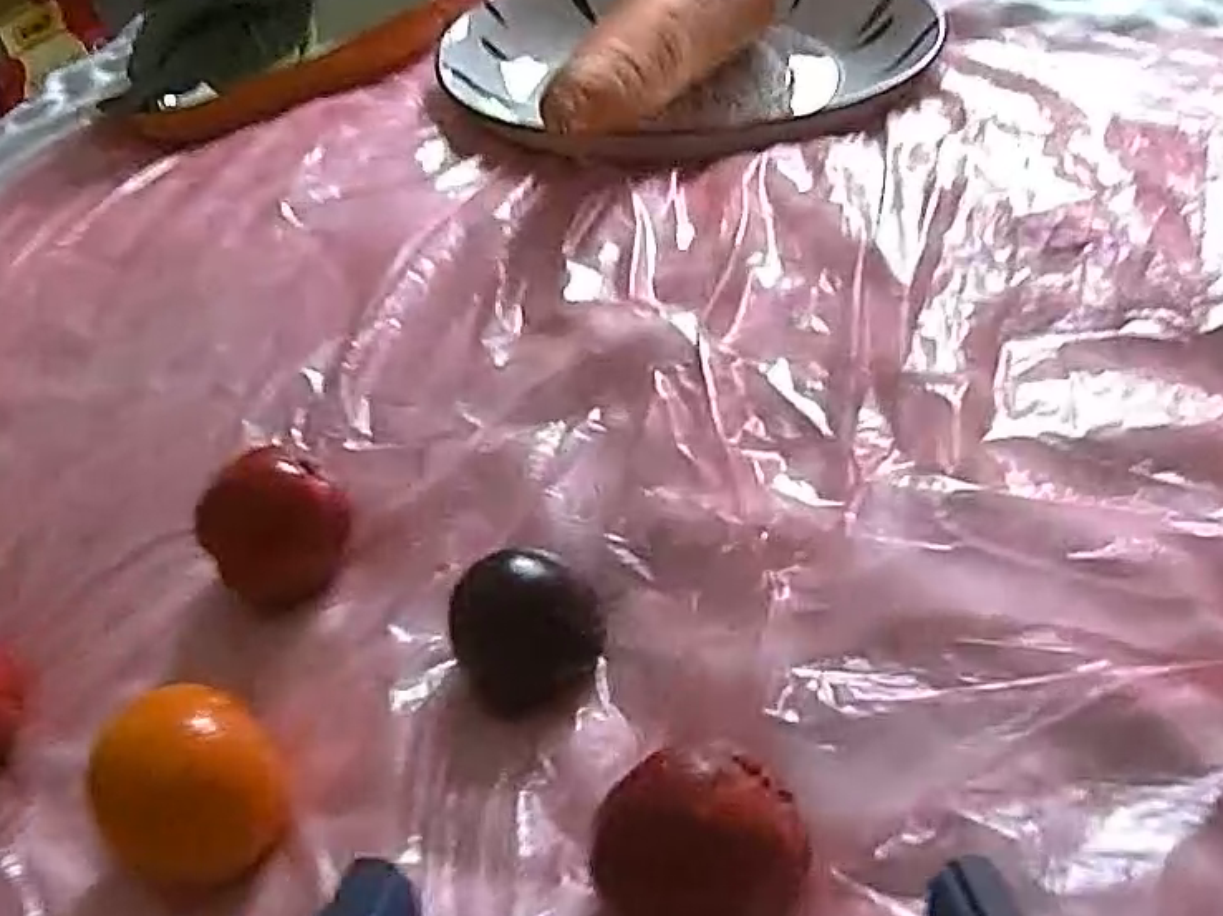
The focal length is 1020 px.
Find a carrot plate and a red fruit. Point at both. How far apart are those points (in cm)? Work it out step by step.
Carrot plate: at (867, 45), depth ≈ 35.2 cm
Red fruit: at (701, 853), depth ≈ 14.2 cm
Offset across the image ≈ 26.6 cm
Depth offset = 35.2 − 14.2 = 21.0 cm
Total distance = √(offset across the image² + depth offset²) = √(26.6² + 21.0²) = 33.9 cm
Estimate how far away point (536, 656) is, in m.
0.178
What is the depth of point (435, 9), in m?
0.383
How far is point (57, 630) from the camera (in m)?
0.212
